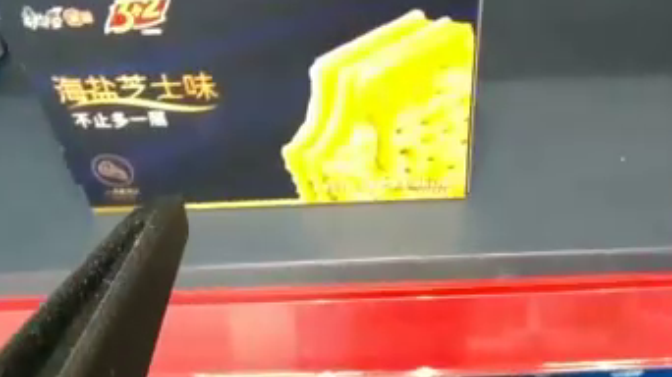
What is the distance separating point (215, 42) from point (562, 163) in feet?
0.50

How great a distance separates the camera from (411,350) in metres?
0.24

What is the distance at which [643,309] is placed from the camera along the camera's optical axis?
233 millimetres

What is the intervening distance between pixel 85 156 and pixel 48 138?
0.07 m

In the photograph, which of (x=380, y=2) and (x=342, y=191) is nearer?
(x=380, y=2)

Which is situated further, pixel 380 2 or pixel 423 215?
pixel 423 215

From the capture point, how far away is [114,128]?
0.25 meters

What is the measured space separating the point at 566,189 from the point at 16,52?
21.3 centimetres

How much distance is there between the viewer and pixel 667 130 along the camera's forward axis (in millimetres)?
289

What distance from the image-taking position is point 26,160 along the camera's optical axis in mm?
308

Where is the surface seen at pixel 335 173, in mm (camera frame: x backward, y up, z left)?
(-254, 5, 0)

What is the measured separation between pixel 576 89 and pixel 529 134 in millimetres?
46

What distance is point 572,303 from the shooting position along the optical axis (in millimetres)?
233

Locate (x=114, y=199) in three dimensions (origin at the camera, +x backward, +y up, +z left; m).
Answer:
(-0.273, -0.005, 0.091)

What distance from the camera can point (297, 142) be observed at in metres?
0.25

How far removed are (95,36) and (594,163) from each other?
0.20 metres

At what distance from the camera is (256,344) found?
24.8 centimetres

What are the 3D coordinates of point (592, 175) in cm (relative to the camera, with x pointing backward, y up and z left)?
(-26.9, 0.6, -11.0)

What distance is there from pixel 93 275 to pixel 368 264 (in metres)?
0.15

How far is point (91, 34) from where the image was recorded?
22.8 centimetres
